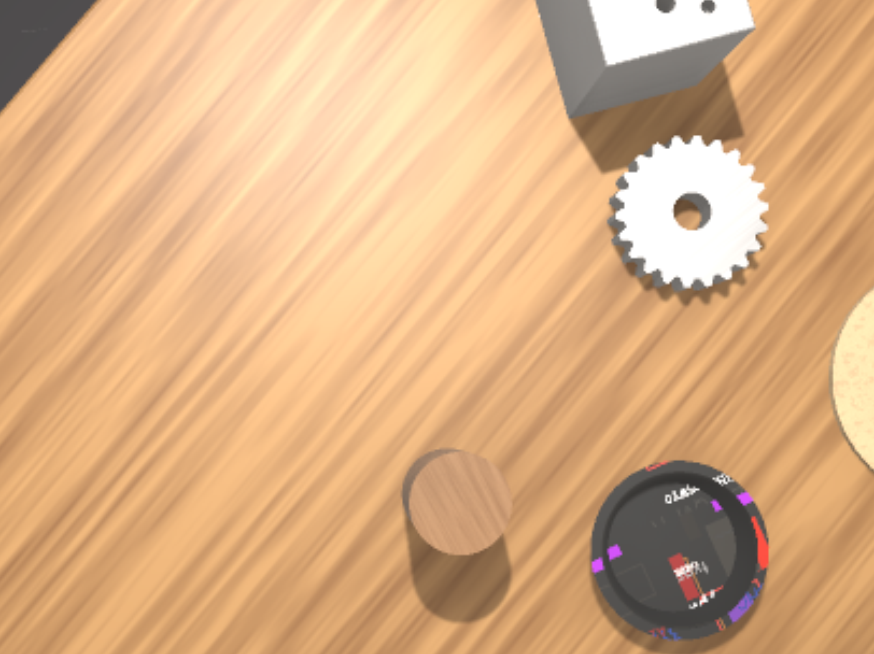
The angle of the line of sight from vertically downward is 6 deg.
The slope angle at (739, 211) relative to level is 0 deg.
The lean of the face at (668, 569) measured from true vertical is 90 deg.
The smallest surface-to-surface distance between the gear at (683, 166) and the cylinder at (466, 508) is 9.2 centimetres.
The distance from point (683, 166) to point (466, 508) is 15.5 centimetres.
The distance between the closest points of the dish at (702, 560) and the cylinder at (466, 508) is 3.6 centimetres.
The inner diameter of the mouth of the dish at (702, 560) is 5.7 centimetres.
